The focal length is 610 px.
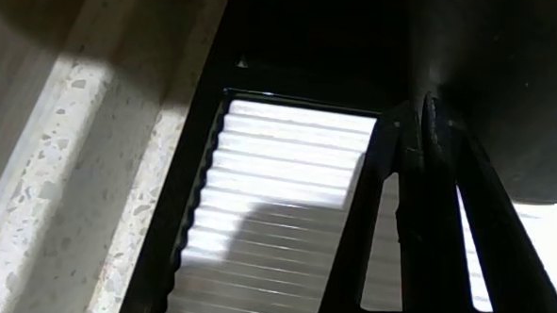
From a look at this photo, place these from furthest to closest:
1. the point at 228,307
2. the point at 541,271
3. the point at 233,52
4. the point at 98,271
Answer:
the point at 98,271 > the point at 233,52 > the point at 228,307 > the point at 541,271

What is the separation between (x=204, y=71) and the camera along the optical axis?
0.542 ft

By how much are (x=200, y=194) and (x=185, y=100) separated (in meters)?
0.087

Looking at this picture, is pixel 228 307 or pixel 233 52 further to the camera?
pixel 233 52

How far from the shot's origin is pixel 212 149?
15.6cm

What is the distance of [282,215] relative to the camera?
0.478ft

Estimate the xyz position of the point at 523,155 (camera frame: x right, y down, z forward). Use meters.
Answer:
(0.049, 0.000, 0.116)

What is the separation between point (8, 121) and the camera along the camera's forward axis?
0.599ft

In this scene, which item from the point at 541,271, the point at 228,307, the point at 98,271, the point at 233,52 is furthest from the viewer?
the point at 98,271

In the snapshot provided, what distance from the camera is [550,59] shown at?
0.297 feet

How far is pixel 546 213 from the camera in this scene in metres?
0.135

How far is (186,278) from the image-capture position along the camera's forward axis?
143mm

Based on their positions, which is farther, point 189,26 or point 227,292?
point 189,26

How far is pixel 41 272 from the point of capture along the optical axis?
180 millimetres

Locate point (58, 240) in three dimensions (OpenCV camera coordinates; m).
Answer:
(-0.062, 0.024, 0.186)

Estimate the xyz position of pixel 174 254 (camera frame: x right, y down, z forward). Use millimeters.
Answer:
(-23, 22, 144)

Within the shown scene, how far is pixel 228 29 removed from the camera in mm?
172

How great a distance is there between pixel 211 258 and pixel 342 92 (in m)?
0.053

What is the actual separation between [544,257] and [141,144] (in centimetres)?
14.1

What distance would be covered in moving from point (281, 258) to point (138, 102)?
9.8cm

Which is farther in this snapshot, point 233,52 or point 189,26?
point 189,26

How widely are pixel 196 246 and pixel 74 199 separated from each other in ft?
0.202

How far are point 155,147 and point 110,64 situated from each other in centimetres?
3.5
